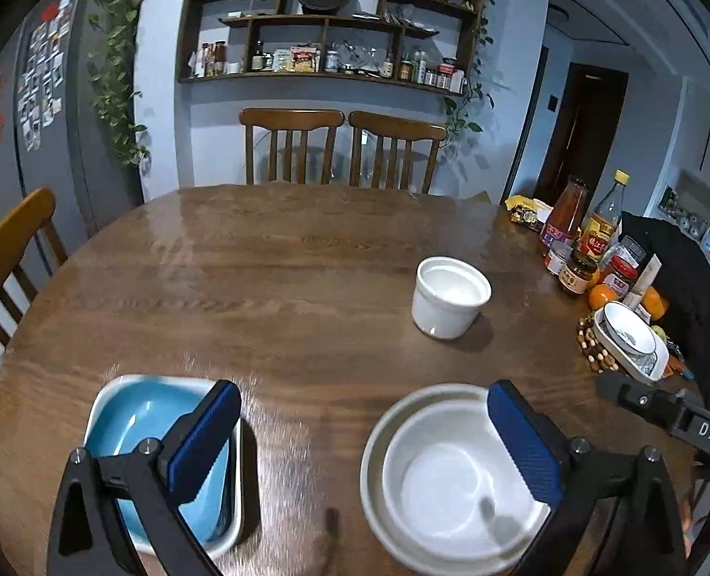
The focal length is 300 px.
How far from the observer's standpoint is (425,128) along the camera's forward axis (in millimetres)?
1122

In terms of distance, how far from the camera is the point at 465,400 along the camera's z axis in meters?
0.195

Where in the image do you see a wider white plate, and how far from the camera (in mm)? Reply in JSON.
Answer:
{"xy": [374, 461], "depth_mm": 156}

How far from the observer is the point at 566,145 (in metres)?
2.591

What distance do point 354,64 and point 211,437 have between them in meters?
1.382

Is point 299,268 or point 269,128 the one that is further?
point 269,128

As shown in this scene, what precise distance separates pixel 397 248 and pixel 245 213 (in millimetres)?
283

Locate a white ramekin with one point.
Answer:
(449,297)

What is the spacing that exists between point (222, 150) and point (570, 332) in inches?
60.13

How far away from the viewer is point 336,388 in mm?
257

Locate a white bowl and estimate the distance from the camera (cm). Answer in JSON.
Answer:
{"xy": [456, 485], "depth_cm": 17.9}

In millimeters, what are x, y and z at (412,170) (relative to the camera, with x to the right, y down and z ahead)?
(279, -583, 1370)

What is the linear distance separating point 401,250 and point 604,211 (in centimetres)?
42.5

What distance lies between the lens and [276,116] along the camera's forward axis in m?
1.022

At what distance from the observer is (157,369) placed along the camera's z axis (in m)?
0.240

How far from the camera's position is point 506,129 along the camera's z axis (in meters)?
1.278

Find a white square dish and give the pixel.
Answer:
(111, 388)

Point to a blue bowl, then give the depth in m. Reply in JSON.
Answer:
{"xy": [140, 432], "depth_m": 0.175}

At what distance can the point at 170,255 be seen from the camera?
0.388 m

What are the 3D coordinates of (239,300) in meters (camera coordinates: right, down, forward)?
(-0.138, 0.014, 0.333)

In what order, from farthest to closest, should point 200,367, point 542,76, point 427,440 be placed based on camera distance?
point 542,76, point 200,367, point 427,440

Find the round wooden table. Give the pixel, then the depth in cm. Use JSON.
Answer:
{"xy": [294, 292], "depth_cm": 35.4}
